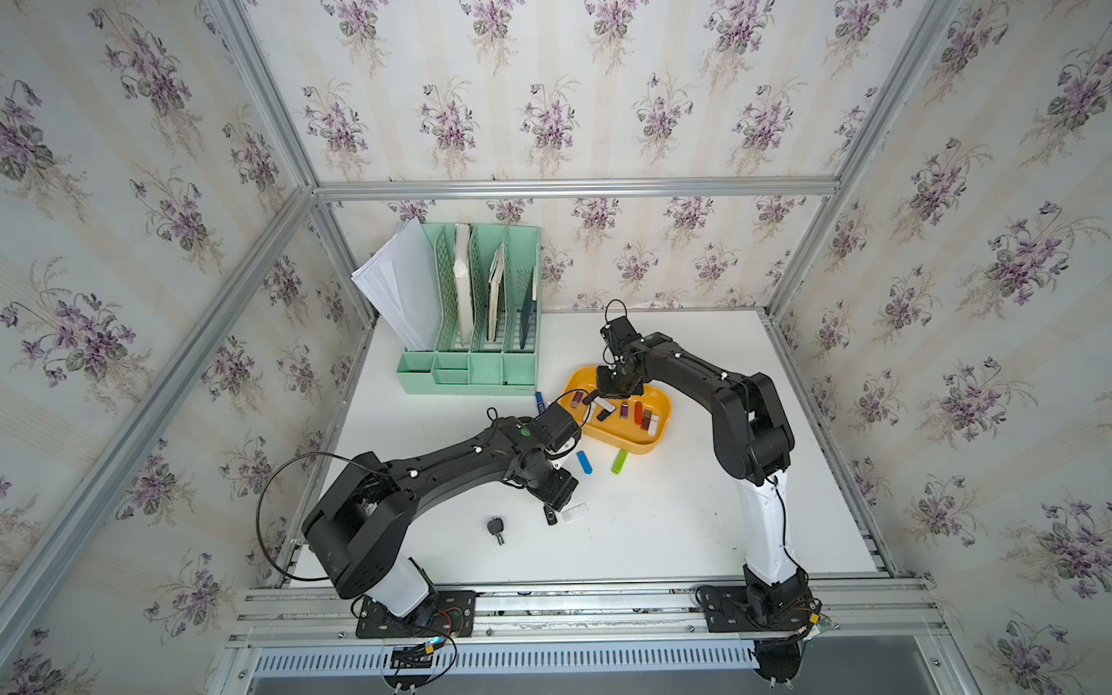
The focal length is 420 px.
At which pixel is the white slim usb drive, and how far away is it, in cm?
(609, 503), 88.2 cm
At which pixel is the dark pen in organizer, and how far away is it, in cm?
(522, 339), 112.2 cm
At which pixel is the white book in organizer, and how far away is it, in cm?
(465, 330), 107.5 cm
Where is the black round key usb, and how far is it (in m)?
(494, 526), 0.815 m
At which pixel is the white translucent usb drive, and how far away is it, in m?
(577, 510), 0.867 m
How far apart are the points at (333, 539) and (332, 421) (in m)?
0.686
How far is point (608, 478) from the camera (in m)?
0.918
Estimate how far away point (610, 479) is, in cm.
91.7
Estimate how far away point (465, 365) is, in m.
1.017
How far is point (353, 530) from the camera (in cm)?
45.6
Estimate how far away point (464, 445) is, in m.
0.556
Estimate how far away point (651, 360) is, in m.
0.729
